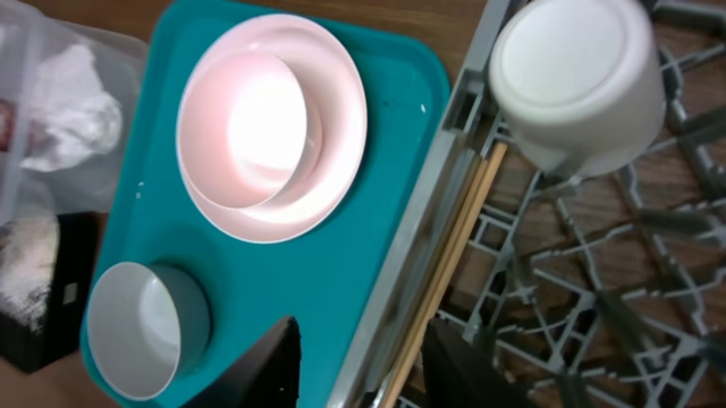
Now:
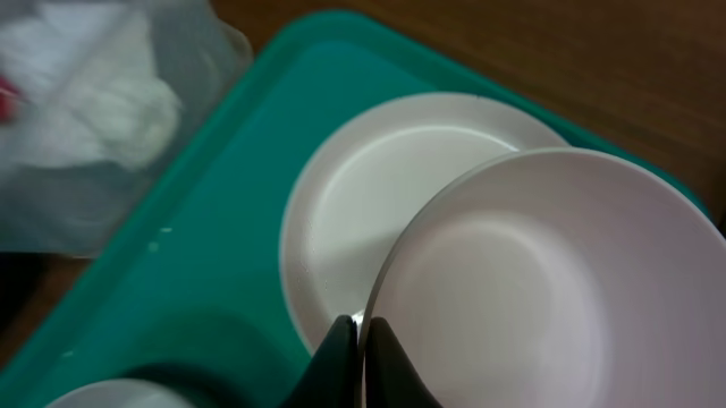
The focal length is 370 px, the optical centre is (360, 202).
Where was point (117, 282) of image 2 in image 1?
[127, 220]
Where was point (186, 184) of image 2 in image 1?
[140, 152]
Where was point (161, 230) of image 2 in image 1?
[139, 184]
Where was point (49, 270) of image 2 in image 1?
[99, 220]
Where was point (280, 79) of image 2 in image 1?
[171, 62]
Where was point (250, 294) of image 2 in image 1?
[189, 208]
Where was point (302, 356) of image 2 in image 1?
[221, 236]
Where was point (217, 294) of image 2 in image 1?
[173, 213]
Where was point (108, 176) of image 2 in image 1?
[101, 161]
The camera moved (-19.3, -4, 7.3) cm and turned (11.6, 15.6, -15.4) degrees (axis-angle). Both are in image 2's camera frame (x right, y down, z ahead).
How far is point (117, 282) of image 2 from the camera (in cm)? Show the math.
Match in image 1: (127, 220)
Lens distortion: small
Without the rotation = (127, 220) rotated by (-11.6, -15.6, 15.4) degrees = (-59, 214)
Shift in x = -59 - 117 = -176 px
Pixels from centre = -59 - 360 = -419 px
Depth = (focal length × move right - pixels from centre × move ahead) / shift = (370 × (-19.3) - (-419) × 7.3) / (-176) = (-7141 - (-3058.7)) / (-176) = -4082.3 / (-176) = 23.2 cm
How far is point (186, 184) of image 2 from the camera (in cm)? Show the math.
Match in image 1: (140, 152)
Lens distortion: small
Without the rotation = (140, 152) rotated by (-11.6, -15.6, 15.4) degrees = (0, 141)
Shift in x = 0 - 186 = -186 px
Pixels from centre = 0 - 360 = -360 px
Depth = (focal length × move right - pixels from centre × move ahead) / shift = (370 × (-19.3) - (-360) × 7.3) / (-186) = (-7141 - (-2628)) / (-186) = -4513 / (-186) = 24.3 cm
